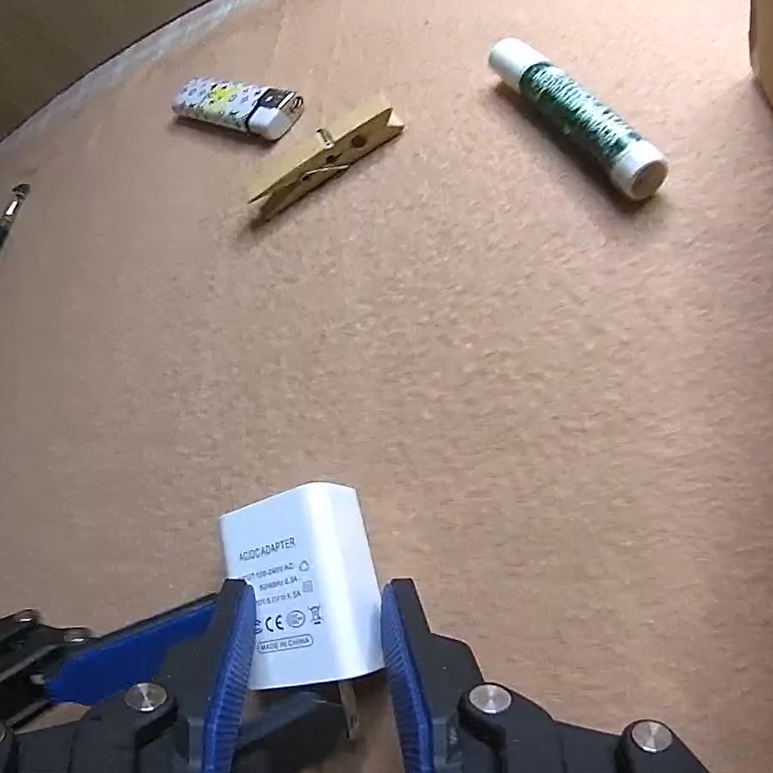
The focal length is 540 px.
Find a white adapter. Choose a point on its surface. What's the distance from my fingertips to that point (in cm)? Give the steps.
Where the fingertips would meet: at (320, 604), depth ≈ 12.9 cm
White adapter: at (296, 545), depth ≈ 12.7 cm
Forward = object depth − fingertip depth = 12.7 − 12.9 = -0.2 cm
Right of the fingertips ≈ -0.6 cm
Down from the fingertips ≈ -1.5 cm
Distance = √(forward² + right² + down²) = √((-0.2)² + (-0.6)² + (-1.5)²) = 1.6 cm
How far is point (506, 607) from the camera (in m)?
0.12
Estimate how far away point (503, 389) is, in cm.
13.0
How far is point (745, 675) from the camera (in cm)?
8.6
